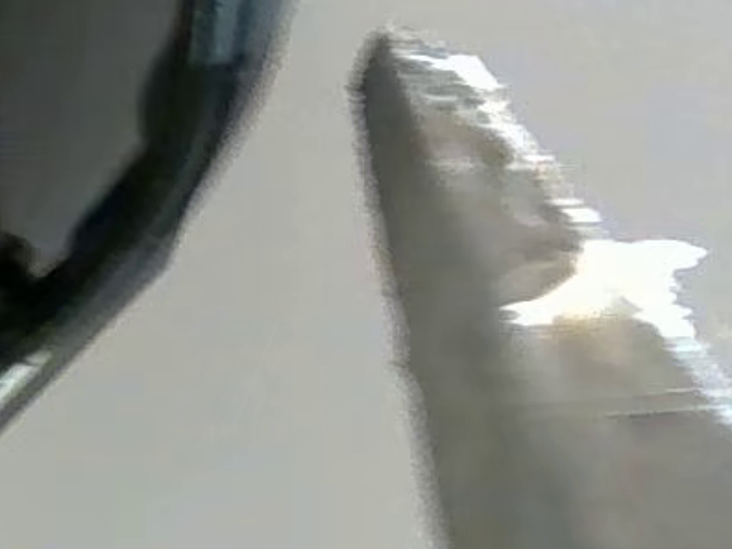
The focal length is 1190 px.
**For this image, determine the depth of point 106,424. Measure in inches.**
16.2 inches.

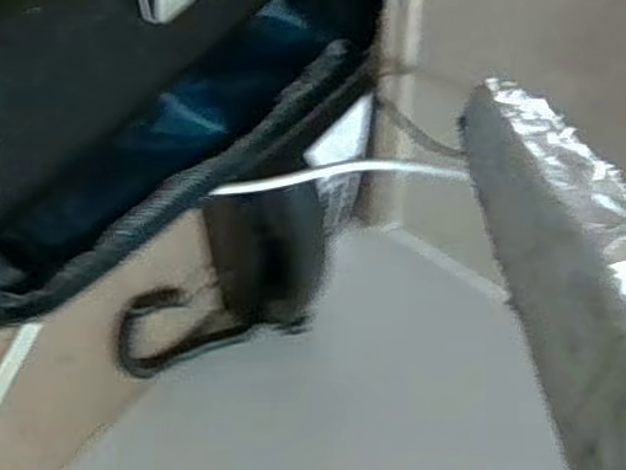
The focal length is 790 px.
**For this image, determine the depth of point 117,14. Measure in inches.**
9.1 inches.

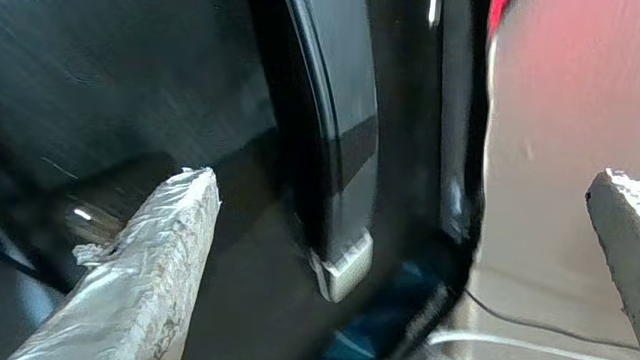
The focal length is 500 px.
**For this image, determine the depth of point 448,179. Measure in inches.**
10.0 inches.

